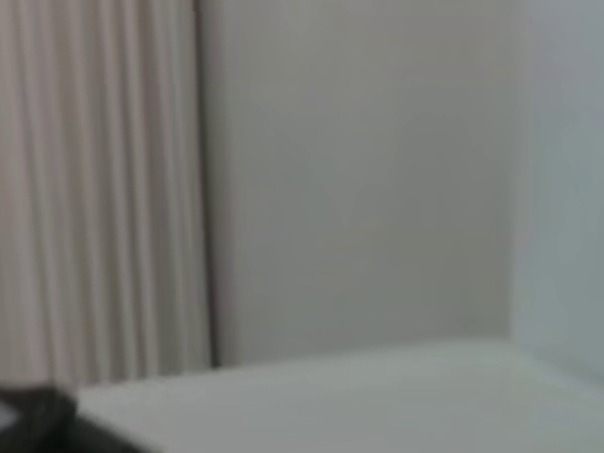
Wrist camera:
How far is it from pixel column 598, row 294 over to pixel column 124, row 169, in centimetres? 103.4 centimetres
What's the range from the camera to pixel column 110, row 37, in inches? 68.7 inches
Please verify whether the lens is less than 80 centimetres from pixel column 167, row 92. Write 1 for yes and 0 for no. 0
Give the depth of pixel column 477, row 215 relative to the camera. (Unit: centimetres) 120.3 centimetres
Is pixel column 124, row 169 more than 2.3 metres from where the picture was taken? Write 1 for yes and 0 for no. 0
